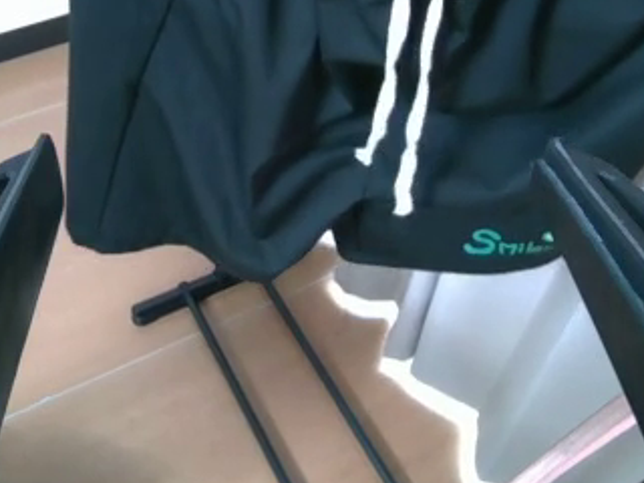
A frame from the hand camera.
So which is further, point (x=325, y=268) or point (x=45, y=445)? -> point (x=325, y=268)
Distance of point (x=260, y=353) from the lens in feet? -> about 4.6 ft
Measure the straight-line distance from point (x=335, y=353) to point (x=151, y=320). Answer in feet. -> about 1.3 ft
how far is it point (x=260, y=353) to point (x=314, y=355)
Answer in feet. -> about 0.4 ft
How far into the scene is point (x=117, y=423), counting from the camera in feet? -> about 4.1 ft
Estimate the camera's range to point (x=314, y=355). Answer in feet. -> about 4.6 ft
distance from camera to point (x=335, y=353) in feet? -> about 4.6 ft
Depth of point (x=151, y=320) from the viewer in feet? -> about 4.6 ft
